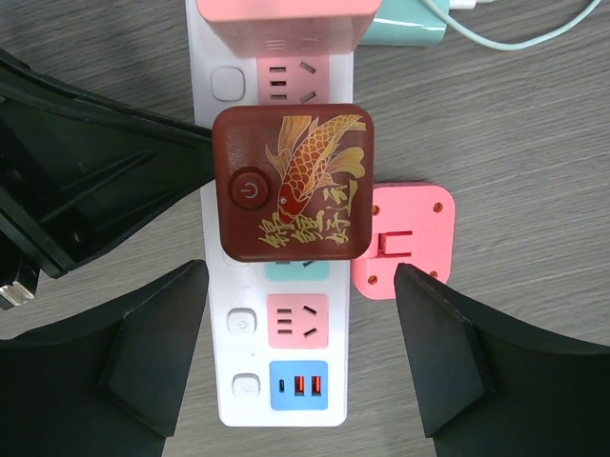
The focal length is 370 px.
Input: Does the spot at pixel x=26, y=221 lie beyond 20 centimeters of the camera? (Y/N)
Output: N.
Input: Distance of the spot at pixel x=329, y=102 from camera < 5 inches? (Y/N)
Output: N.
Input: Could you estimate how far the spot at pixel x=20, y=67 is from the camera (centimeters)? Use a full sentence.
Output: From the lens, the spot at pixel x=20, y=67 is about 13.2 centimeters away.
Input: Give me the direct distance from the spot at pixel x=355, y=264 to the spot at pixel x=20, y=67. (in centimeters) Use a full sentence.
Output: The spot at pixel x=20, y=67 lies at a distance from the spot at pixel x=355, y=264 of about 16.9 centimeters.
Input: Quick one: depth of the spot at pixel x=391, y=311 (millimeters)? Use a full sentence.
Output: The spot at pixel x=391, y=311 sits 238 millimeters from the camera.
